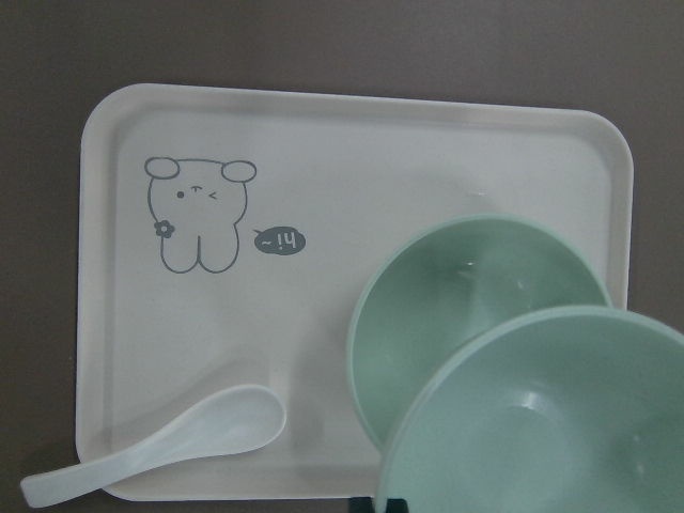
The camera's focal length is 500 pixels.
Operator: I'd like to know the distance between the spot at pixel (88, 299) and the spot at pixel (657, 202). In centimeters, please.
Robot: ~33.8 centimeters
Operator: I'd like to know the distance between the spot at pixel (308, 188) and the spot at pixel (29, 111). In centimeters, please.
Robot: ~15.4 centimeters
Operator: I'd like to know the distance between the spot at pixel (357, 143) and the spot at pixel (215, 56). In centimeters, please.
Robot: ~9.2 centimeters
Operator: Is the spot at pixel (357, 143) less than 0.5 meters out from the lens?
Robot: yep
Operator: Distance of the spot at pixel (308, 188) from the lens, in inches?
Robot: ~11.0 inches
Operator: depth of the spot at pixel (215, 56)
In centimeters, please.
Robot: ~27.5 centimeters
